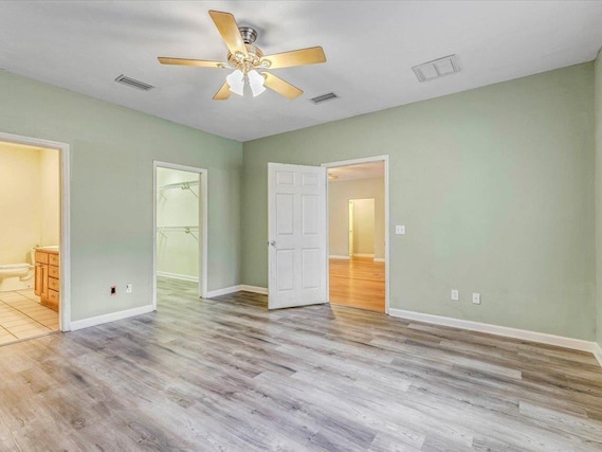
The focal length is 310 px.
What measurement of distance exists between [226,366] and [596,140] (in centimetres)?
399

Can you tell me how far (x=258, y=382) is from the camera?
242cm

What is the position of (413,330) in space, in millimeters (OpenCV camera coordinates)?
(1282, 1205, 3642)

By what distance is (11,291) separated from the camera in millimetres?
5365

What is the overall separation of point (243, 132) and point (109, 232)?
8.57ft

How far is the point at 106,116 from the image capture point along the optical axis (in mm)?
3812

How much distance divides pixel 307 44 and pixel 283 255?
2.78m

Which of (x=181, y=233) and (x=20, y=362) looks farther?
(x=181, y=233)

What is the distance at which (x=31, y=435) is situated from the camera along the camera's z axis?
5.77ft

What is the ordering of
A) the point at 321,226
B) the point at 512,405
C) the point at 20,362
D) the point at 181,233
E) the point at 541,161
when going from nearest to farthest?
the point at 512,405 < the point at 20,362 < the point at 541,161 < the point at 321,226 < the point at 181,233

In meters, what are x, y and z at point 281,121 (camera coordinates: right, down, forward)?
(-0.30, -1.59, 4.73)

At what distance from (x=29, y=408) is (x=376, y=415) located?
2316mm

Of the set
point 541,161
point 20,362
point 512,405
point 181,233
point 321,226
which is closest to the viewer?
point 512,405

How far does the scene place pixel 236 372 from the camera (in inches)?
102

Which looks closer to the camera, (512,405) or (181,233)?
(512,405)

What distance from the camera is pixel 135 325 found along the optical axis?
3.73m

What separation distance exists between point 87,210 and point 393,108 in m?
4.08

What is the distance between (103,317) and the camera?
149 inches

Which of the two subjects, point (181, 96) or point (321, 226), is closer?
point (181, 96)

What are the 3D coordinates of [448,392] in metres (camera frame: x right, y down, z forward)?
(1.07, 1.21, 2.32)

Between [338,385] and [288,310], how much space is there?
2.14 metres

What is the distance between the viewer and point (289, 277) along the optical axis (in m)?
4.64

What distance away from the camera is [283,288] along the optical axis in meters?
4.58
